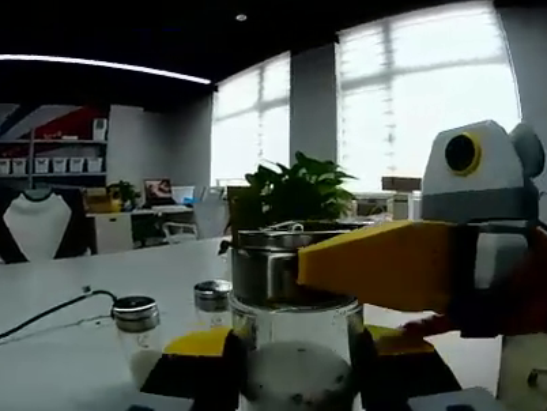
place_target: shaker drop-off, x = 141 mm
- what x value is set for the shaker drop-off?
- The shaker drop-off x is set to 141 mm.
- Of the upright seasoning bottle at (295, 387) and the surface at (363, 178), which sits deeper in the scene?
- the surface at (363, 178)
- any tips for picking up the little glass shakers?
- Grip gently and keep upright.
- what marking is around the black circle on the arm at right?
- A yellow ring.
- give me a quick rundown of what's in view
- A yellow and black gripper is at a clear glass jar in the foreground, with another yellow-tipped robot arm reaching in from the right at the metal part on top. Two small glass shakers with metal caps stand on the pale tabletop to the left. Behind that is an office with leafy plants, shelves, desks and tall bright windows.
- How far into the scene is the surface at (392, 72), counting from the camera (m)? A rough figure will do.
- 2.3 m
